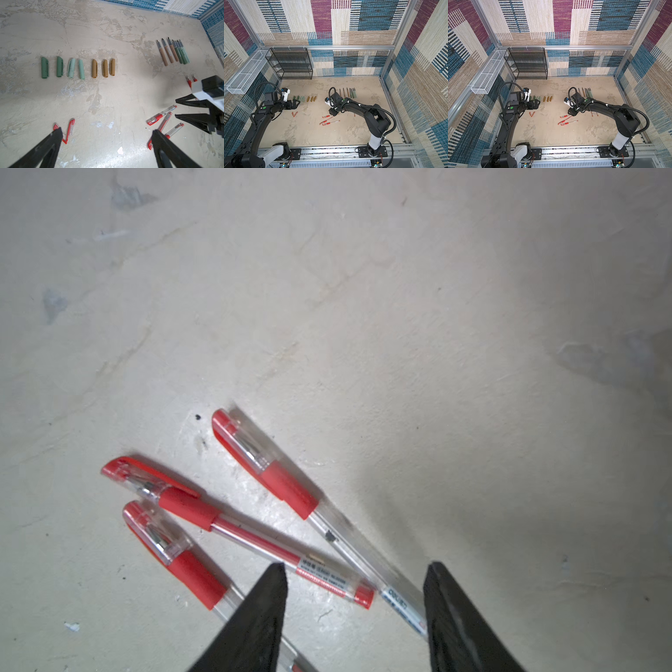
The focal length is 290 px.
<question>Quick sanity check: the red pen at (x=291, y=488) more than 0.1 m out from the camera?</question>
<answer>yes</answer>
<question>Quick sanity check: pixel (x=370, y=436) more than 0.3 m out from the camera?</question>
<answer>no</answer>
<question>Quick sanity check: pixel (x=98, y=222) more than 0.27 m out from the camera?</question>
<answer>no</answer>
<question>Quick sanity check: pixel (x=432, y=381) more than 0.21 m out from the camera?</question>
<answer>no</answer>
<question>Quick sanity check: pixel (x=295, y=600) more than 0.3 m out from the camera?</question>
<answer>no</answer>
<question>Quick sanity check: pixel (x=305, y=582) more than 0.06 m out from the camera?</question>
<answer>yes</answer>
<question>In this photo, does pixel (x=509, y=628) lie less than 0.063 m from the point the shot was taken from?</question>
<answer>no</answer>
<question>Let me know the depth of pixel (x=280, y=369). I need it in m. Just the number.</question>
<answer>0.152</answer>
